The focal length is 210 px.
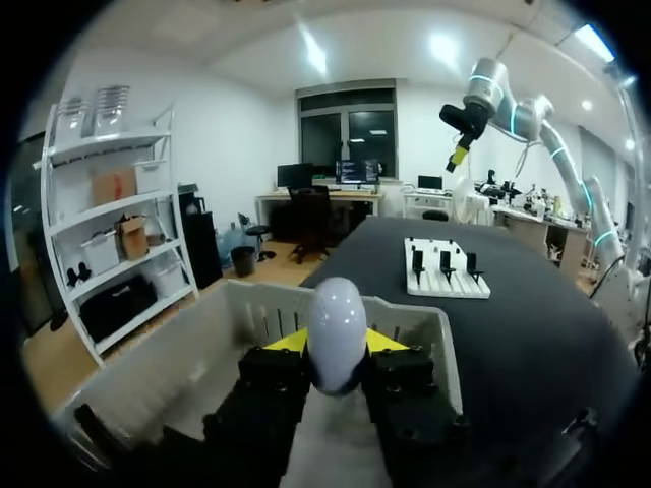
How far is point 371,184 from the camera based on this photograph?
2.571 m

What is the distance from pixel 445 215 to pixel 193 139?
108.76 inches

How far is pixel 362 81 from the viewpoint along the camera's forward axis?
8.251 feet

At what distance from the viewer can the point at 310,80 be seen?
8.095 ft

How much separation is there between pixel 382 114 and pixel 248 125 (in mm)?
1967

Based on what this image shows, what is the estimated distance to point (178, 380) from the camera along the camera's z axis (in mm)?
141

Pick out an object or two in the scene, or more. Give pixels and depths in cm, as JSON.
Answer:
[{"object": "earbud case", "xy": [338, 327], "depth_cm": 8.2}]

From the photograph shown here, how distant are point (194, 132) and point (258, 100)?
4.164 feet

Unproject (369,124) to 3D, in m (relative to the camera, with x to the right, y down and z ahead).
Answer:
(0.531, -1.910, 2.865)

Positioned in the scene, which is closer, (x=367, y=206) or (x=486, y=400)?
(x=486, y=400)

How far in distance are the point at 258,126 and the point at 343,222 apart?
1.881m

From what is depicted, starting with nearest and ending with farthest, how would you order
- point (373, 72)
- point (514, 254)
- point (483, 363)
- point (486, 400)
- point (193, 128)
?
point (486, 400)
point (483, 363)
point (514, 254)
point (193, 128)
point (373, 72)

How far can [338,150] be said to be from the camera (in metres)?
3.187

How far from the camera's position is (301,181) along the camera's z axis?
290.8cm

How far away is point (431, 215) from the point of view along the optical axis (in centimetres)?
204.6

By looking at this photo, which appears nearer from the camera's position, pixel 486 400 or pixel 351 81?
pixel 486 400

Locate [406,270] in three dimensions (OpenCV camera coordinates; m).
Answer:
(0.145, 0.045, 0.417)

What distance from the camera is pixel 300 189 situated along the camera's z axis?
2142 millimetres
